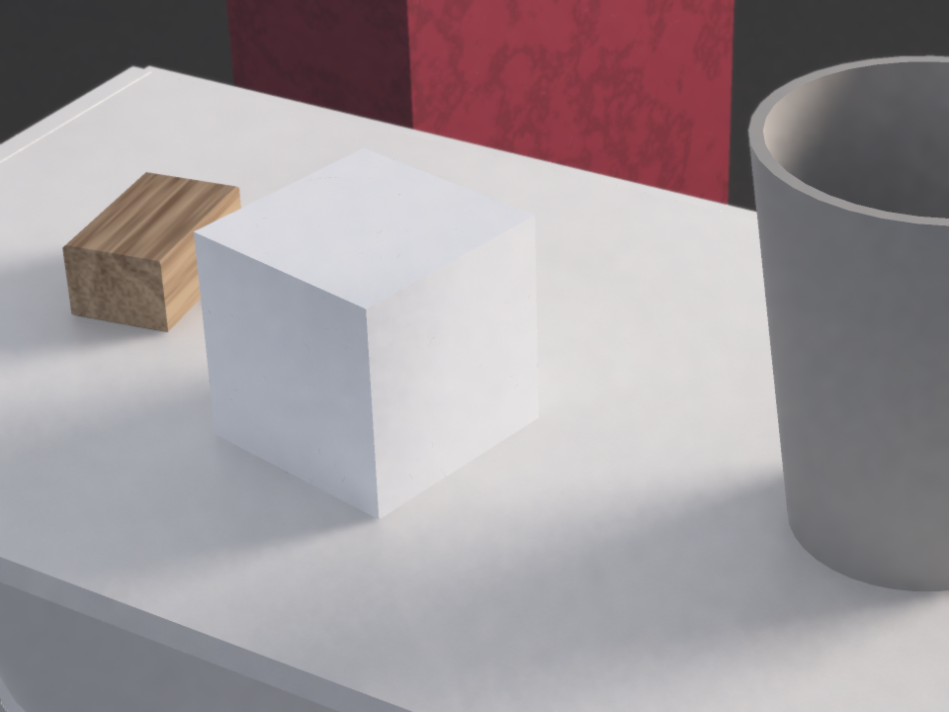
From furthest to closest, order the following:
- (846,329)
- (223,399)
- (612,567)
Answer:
1. (223,399)
2. (612,567)
3. (846,329)

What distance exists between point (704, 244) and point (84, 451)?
0.600 feet

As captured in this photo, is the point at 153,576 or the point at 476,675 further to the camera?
the point at 153,576

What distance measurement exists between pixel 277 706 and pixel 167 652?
1.59 inches

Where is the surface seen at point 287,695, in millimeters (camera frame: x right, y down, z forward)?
(-55, 99, 678)

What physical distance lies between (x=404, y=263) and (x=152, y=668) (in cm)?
21.8

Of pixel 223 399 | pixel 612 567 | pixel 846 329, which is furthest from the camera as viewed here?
pixel 223 399

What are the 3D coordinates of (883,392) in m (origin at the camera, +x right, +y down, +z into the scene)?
(0.083, 0.007, 0.468)

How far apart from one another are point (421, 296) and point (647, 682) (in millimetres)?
100

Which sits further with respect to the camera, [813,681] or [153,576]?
[153,576]

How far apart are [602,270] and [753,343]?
0.054m

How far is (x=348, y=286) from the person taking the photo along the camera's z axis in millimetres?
507

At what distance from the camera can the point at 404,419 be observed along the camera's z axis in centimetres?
52.2

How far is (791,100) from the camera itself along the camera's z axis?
1.617ft

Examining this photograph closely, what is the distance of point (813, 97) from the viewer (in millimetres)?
498

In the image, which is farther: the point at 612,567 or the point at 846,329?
the point at 612,567

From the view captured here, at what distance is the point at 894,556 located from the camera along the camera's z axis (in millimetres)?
493

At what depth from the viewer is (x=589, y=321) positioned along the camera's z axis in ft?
1.968

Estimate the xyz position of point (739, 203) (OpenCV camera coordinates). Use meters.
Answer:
(0.335, -0.193, 2.925)

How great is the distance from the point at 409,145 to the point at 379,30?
1.118m

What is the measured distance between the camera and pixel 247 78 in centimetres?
192.1

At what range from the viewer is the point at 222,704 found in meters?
0.675

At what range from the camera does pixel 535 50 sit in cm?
190.3
